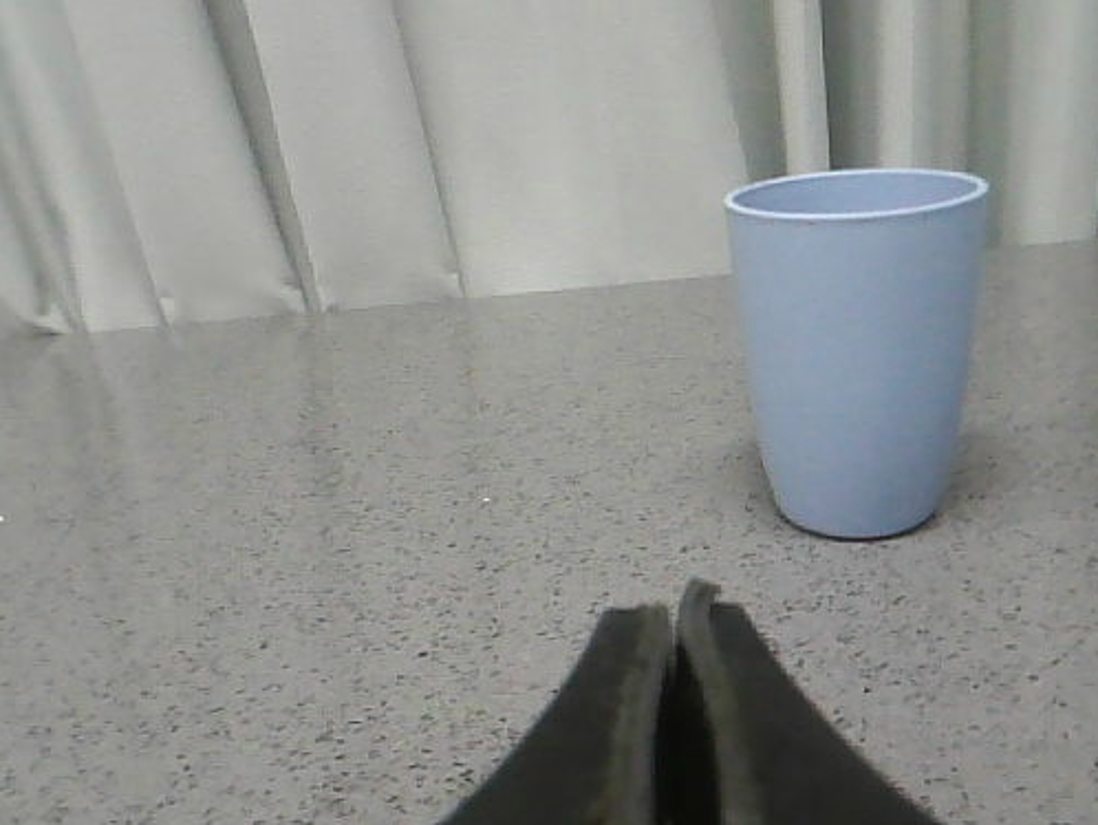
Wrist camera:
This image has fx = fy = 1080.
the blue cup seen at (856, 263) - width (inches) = 2.6
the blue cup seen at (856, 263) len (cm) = 12.3
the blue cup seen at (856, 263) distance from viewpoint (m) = 0.298
